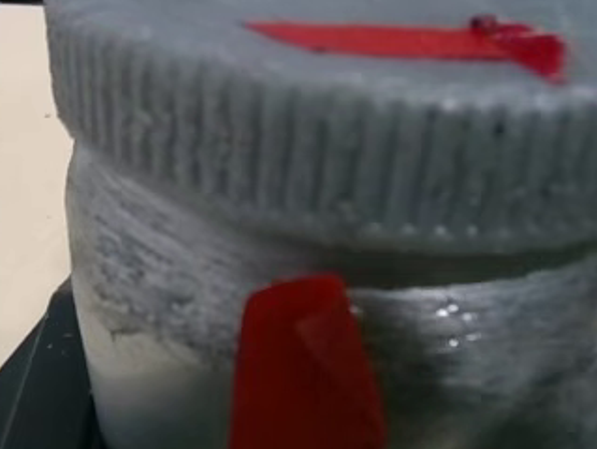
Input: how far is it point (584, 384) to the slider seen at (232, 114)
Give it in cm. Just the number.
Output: Slider not visible.
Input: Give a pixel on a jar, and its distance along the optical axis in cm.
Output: (485, 390), 5.5 cm
